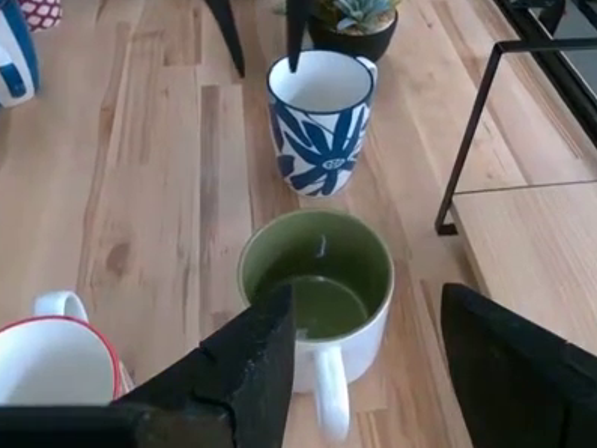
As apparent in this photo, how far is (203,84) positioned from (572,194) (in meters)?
0.39

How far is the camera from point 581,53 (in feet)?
6.94

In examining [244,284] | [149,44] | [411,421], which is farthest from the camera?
[149,44]

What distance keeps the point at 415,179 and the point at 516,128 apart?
14.4cm

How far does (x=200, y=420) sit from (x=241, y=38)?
0.61 meters

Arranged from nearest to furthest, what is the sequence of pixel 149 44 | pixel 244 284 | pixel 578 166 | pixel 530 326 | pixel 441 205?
1. pixel 530 326
2. pixel 244 284
3. pixel 441 205
4. pixel 578 166
5. pixel 149 44

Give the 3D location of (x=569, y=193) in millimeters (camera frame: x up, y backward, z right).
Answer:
(26, -393, 226)

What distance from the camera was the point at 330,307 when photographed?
369 millimetres

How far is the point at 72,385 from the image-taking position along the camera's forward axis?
288 mm

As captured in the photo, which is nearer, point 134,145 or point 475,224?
point 475,224

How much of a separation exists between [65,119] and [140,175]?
0.12m

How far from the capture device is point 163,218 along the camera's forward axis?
42.9cm

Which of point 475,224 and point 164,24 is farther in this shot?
point 164,24

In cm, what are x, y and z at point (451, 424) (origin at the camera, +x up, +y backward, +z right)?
(-13.6, -32.5, 10.4)

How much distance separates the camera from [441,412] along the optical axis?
0.33 m

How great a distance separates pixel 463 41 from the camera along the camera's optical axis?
0.61 m

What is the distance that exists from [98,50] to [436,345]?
19.61 inches

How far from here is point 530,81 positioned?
56.2 centimetres

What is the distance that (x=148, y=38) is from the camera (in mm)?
597

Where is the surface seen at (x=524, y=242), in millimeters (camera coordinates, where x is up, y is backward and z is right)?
(-14, -362, 172)

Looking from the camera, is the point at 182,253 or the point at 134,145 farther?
the point at 134,145

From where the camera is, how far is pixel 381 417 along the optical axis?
12.90 inches

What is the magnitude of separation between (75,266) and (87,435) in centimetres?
39.8
